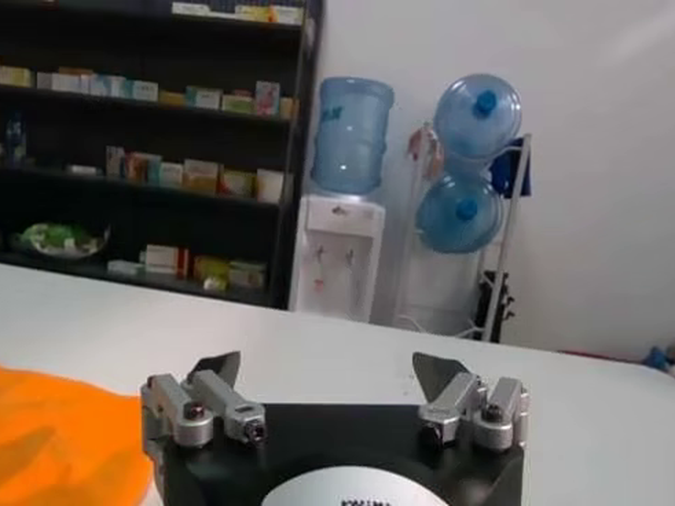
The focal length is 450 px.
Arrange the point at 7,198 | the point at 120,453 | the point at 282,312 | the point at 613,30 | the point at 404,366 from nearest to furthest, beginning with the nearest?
the point at 120,453 < the point at 404,366 < the point at 282,312 < the point at 613,30 < the point at 7,198

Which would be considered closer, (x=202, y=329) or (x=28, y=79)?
(x=202, y=329)

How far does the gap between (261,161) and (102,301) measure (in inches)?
54.52

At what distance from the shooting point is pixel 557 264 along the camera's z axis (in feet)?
6.445

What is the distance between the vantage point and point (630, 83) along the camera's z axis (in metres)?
1.794

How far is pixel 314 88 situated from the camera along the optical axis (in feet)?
6.049

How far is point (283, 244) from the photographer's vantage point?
1.914 m

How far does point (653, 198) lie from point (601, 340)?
0.623 meters

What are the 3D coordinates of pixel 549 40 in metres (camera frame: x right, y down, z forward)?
(0.807, -0.813, 1.777)

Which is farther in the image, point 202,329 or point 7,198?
point 7,198

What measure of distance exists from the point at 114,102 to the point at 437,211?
1284mm

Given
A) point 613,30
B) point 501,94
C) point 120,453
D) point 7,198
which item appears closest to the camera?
point 120,453

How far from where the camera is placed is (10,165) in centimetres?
174.2

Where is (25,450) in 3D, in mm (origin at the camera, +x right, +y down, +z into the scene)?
(-231, 146, 314)

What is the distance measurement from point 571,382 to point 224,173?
61.75 inches

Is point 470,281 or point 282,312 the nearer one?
point 282,312

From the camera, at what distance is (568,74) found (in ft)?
5.907

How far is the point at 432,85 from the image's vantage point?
72.37 inches

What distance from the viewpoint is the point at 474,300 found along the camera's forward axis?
2006 millimetres

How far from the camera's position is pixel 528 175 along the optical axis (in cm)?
157.2

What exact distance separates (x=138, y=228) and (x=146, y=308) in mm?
1526

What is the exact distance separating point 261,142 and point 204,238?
1.623 ft

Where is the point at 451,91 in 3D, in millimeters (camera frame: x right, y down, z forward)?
(370, -528, 1500)
